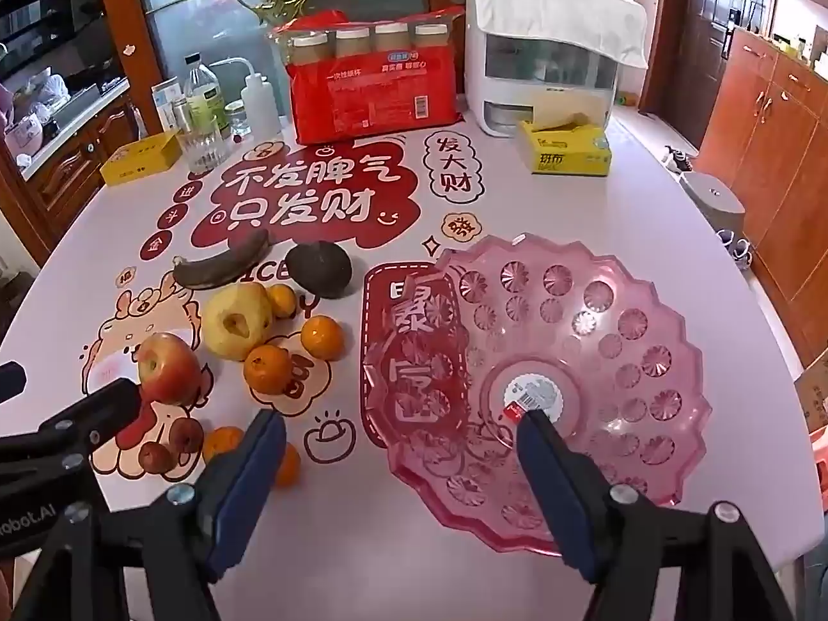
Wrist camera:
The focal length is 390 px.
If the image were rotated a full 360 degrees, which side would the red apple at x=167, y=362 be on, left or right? left
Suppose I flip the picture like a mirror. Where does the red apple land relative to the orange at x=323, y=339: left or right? right
